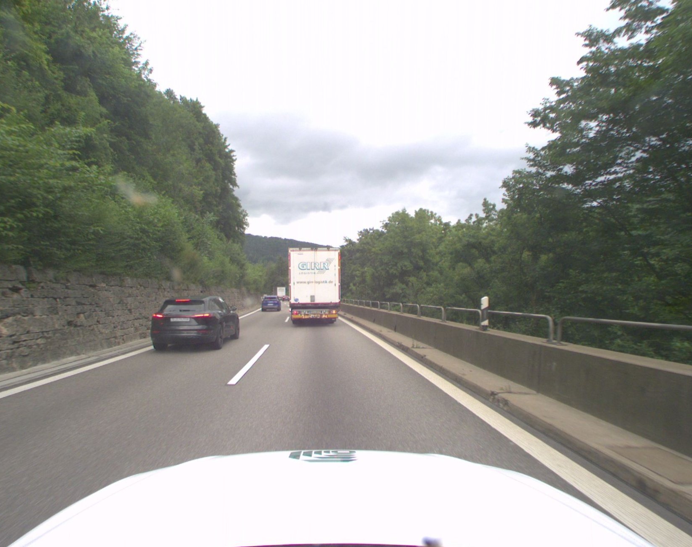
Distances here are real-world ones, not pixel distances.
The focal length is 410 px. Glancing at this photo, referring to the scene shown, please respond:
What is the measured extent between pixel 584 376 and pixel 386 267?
3517cm

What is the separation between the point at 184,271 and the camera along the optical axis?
21.5 m

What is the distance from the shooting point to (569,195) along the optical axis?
13.9m

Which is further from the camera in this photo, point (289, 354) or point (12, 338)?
point (289, 354)

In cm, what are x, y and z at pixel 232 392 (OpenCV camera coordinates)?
(-187, 191, 643)

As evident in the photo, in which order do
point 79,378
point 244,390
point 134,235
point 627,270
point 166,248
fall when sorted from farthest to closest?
point 166,248 → point 134,235 → point 627,270 → point 79,378 → point 244,390

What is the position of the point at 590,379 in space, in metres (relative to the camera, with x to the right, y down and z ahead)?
(2.85, 1.25, 4.98)

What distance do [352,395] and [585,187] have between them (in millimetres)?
11339

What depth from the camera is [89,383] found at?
7.17 m

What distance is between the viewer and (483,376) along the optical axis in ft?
23.4

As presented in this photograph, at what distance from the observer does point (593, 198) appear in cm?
1347

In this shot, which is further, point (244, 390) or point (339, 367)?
point (339, 367)

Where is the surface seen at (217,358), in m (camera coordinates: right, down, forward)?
(-3.40, 2.20, 10.39)

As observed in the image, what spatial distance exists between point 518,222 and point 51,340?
15.6 m

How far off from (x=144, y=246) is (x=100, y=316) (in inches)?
165

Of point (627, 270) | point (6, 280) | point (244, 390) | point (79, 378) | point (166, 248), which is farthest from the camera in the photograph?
point (166, 248)

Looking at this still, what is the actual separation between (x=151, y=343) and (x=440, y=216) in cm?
5012

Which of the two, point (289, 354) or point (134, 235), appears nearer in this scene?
point (289, 354)

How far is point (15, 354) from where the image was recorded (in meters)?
7.85

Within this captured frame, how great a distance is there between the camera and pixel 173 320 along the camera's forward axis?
1014cm

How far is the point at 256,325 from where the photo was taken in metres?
22.3

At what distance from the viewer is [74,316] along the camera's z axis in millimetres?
10261

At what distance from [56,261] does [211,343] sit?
4.50m
